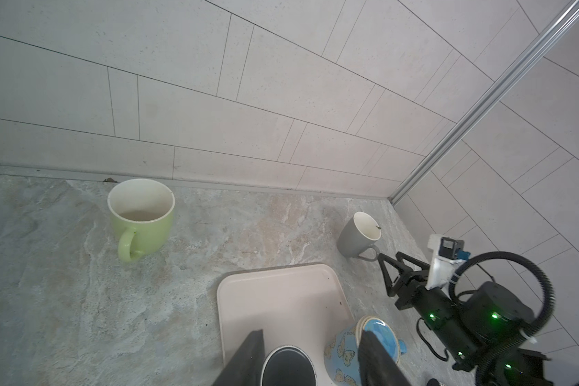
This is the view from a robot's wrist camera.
<question>To end up at the blue mug located at (x=341, y=350), should the light green mug located at (x=140, y=200) be nudged left or right?
(A) left (B) right</question>
<answer>(B) right</answer>
<question>in the photo, which way should the gripper shift sideways to get in line with the beige tray located at (x=291, y=301)?
(A) left (B) right</question>
<answer>(A) left</answer>
<question>Tell me whether the light green mug located at (x=140, y=200) needs to go down or up in the image to reach the beige tray located at (x=291, y=301).
(A) down (B) up</question>
<answer>(A) down</answer>
<question>Toward the blue mug located at (x=341, y=350) in the image: is the light green mug located at (x=140, y=200) moved up or down?
(A) down (B) up</question>
<answer>(A) down</answer>
<question>Does a 17 cm forward stroke of the gripper carry the fingertips past the beige tray located at (x=291, y=301)?
(A) No (B) Yes</question>
<answer>(A) No</answer>
